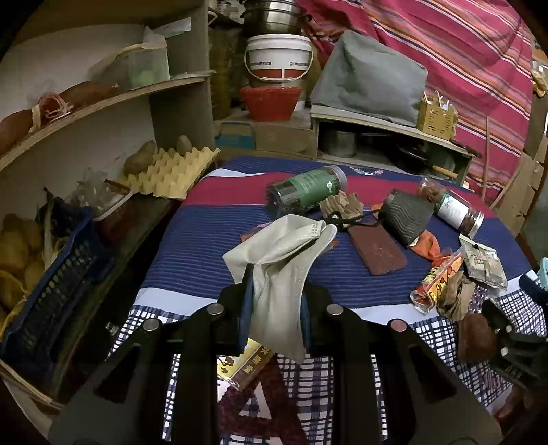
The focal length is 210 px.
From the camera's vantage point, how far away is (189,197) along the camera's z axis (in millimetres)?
361

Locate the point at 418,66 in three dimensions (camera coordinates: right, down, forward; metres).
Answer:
(0.584, -0.614, 0.537)

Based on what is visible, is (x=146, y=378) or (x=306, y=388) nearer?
(x=146, y=378)

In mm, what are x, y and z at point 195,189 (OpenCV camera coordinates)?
(-146, -54, 374)

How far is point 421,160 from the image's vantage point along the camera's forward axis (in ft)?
2.35

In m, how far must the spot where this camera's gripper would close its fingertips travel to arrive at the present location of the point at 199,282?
0.13

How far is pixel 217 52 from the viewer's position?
0.62 meters

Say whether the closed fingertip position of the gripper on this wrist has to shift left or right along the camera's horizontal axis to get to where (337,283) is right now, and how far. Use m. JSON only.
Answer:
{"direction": "right", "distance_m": 0.071}

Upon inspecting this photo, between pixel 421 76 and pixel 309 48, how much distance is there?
19.81 inches

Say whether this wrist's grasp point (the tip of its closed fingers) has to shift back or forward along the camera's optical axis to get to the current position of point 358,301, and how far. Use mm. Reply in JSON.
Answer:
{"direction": "forward", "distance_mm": 73}

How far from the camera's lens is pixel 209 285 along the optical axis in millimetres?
219

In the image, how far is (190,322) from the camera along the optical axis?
6.4cm

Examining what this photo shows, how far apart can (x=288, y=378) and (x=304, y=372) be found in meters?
0.01

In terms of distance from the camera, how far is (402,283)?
215mm

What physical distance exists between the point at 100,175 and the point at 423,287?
26.81 inches

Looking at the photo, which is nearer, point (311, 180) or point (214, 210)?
point (311, 180)

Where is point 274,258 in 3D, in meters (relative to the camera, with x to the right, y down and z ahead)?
(0.000, 0.021, 0.110)

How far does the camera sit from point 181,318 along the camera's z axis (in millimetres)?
180

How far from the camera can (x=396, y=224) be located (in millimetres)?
265

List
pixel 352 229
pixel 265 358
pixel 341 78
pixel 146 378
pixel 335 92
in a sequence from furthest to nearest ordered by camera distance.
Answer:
pixel 335 92 > pixel 341 78 > pixel 352 229 > pixel 265 358 > pixel 146 378

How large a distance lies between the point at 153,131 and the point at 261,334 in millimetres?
850

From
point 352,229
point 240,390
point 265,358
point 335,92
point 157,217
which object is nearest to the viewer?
point 240,390

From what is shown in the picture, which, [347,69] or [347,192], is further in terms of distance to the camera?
[347,69]

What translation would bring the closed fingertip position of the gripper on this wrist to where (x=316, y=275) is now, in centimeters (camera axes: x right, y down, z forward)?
(4.9, 3.1, 10.5)

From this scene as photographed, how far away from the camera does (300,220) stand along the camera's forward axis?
12.5 centimetres

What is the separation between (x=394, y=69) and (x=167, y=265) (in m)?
0.95

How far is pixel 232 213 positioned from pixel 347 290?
201mm
